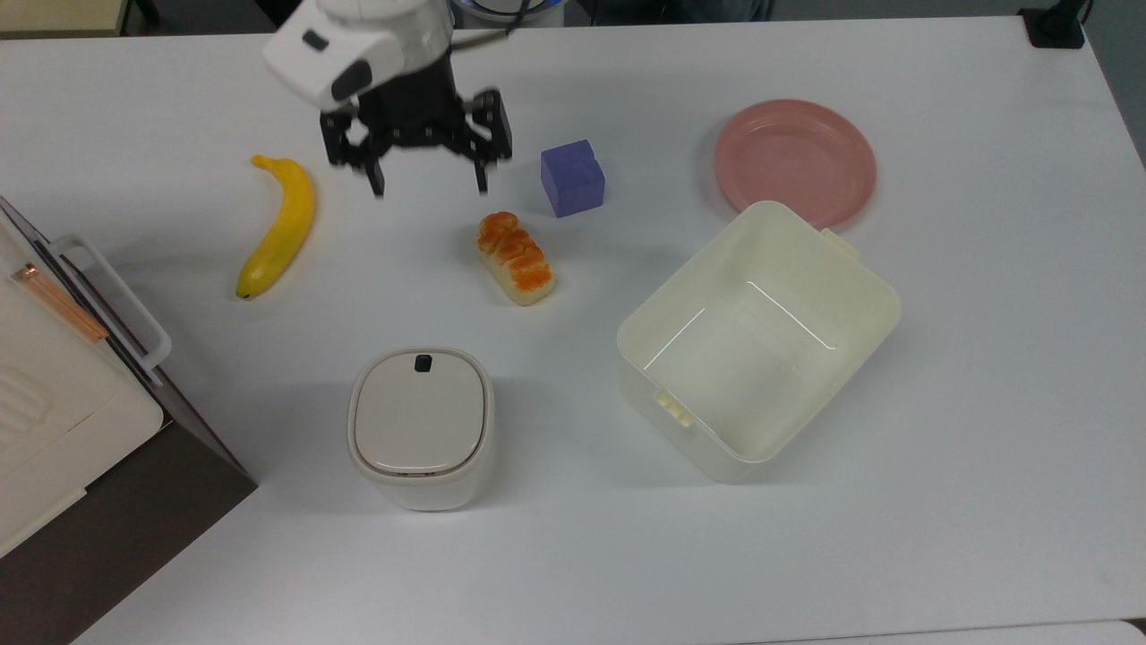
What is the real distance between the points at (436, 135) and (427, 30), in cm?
11.3
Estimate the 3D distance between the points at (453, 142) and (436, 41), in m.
0.110
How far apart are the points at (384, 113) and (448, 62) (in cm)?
6.1
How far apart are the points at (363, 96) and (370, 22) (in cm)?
8.4
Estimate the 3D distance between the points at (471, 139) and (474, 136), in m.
0.004
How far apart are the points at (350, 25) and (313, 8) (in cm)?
3.5
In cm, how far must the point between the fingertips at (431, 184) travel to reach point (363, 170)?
6.1
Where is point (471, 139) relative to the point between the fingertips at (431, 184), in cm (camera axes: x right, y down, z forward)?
4.1, -3.2, -3.9
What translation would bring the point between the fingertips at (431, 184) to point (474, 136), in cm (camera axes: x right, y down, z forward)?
4.4, -3.4, -4.1
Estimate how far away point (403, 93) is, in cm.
57.6
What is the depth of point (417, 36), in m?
0.534
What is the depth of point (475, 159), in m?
0.676
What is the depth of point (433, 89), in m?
0.586
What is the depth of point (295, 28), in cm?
53.0
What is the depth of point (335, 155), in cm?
66.4
